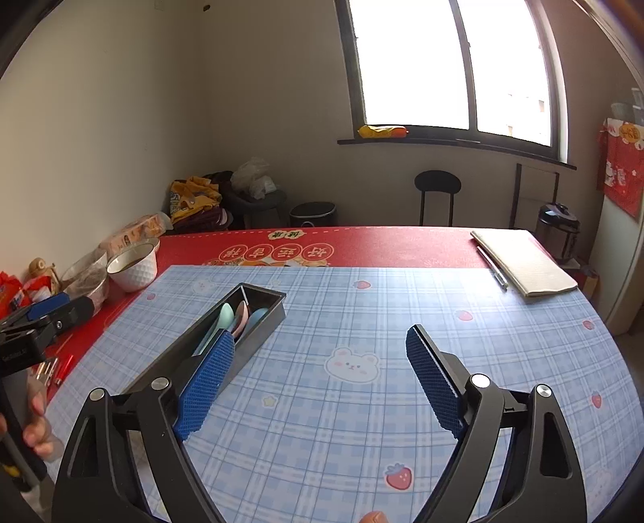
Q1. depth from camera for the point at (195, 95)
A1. 1038 millimetres

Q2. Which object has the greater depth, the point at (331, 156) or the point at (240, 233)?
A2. the point at (331, 156)

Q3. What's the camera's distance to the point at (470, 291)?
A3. 368 millimetres

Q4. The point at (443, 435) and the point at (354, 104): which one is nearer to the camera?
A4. the point at (443, 435)

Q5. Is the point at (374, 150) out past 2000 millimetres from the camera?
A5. no

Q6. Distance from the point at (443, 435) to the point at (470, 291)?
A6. 262 millimetres

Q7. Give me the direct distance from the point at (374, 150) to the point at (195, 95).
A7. 1069 millimetres

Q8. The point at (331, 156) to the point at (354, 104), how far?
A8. 327 millimetres

